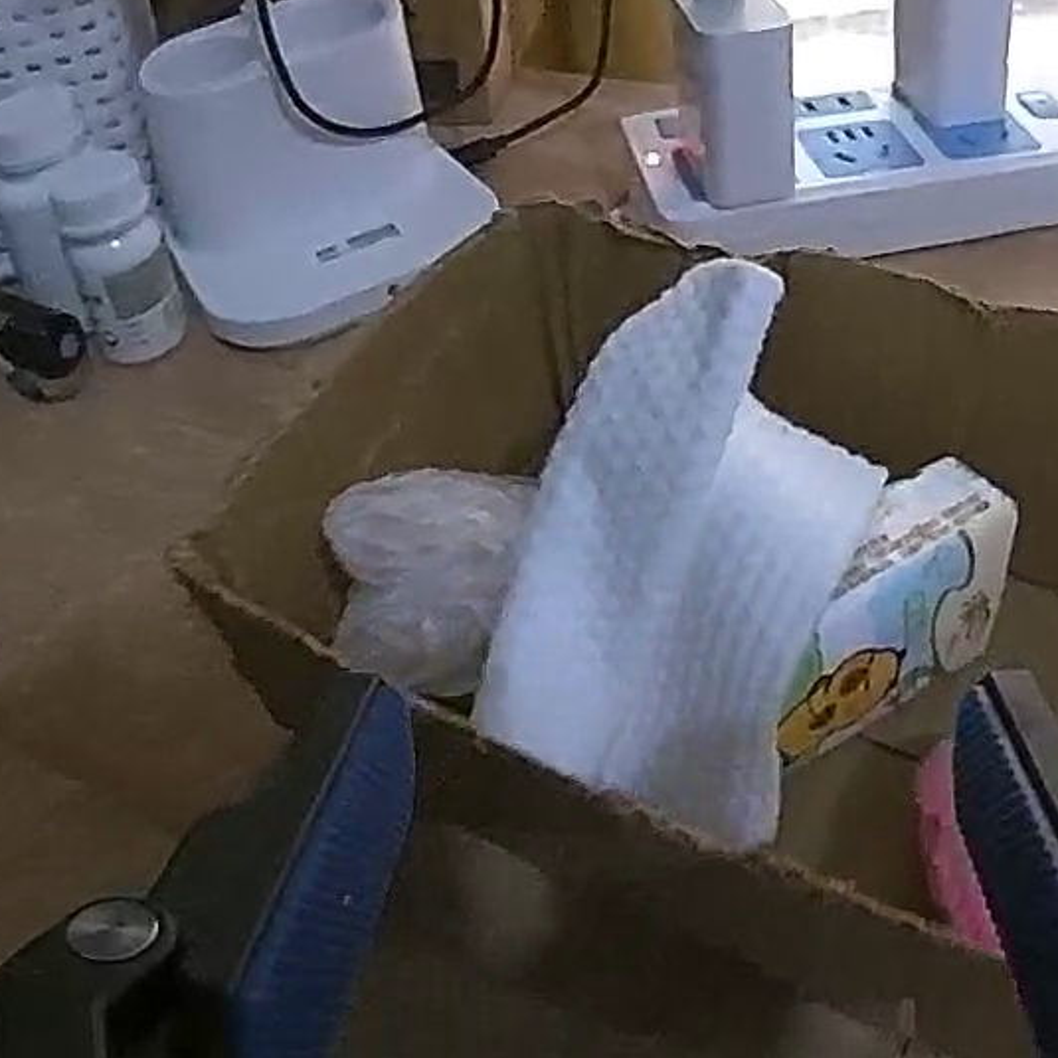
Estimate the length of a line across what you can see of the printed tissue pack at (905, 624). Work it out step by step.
Actual size ≈ 5.7 cm
Edge pixels: (850, 736), (981, 474)
Apparent size = √((981 − 850)² + (736 − 474)²) = 293 px
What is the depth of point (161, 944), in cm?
7.2
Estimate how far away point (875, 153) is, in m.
0.38
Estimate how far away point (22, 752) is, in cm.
24.5
